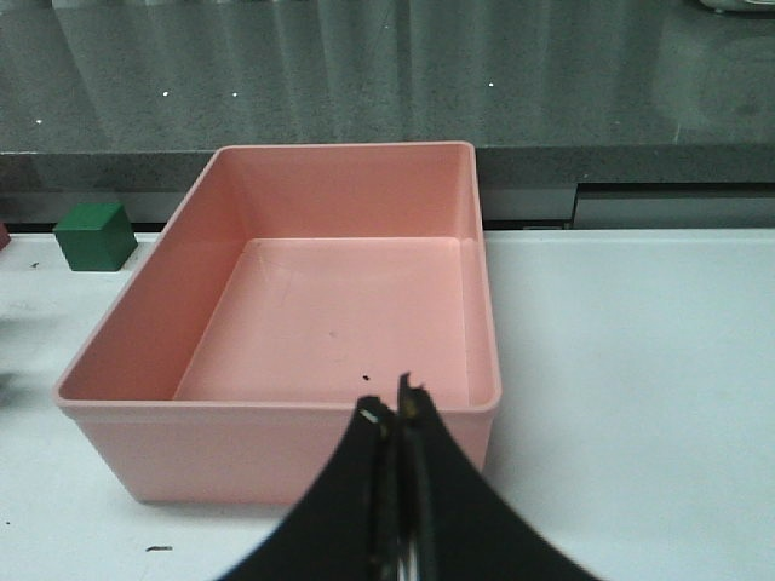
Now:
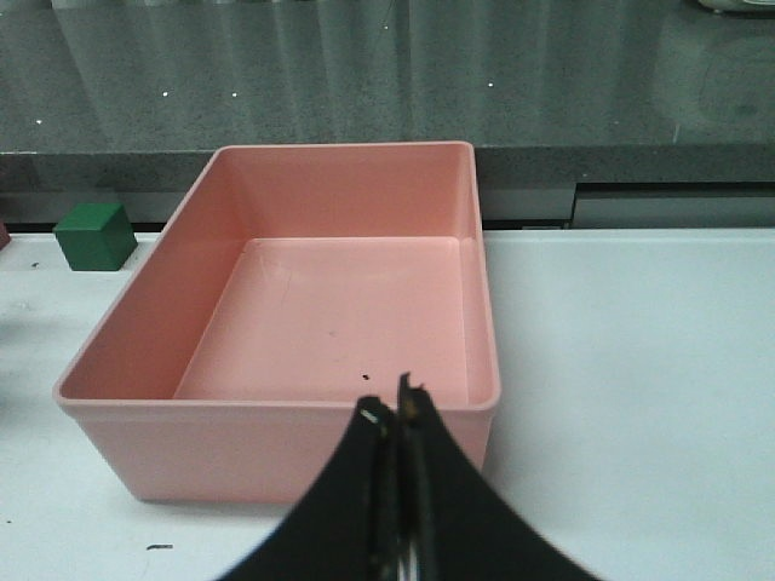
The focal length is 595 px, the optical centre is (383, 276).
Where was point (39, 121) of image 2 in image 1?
[39, 121]
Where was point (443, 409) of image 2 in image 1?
[444, 410]
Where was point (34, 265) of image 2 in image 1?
[34, 265]
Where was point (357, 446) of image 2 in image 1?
on the gripper
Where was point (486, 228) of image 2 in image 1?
[486, 228]
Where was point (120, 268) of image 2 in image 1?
[120, 268]
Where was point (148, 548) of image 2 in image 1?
[147, 550]
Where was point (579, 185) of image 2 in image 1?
[580, 186]
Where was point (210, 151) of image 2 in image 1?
[210, 152]
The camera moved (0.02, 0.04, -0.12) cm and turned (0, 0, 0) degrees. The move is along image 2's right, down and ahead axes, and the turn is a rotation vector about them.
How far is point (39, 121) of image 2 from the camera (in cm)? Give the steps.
Same point in image 1: (39, 121)
Lens distortion: small
Corrected for the turn = (39, 121) rotated by (0, 0, 0) degrees = (39, 121)
Parallax in x = 39 - 39 = 0 px, too small to triangulate
Depth by eye: about 64.6 cm
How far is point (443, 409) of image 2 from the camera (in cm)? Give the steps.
Same point in image 1: (444, 410)
Lens distortion: small
Corrected for the turn = (444, 410) rotated by (0, 0, 0) degrees = (444, 410)
Parallax in x = 444 - 443 = 1 px, too small to triangulate
Depth by eye: about 30.0 cm
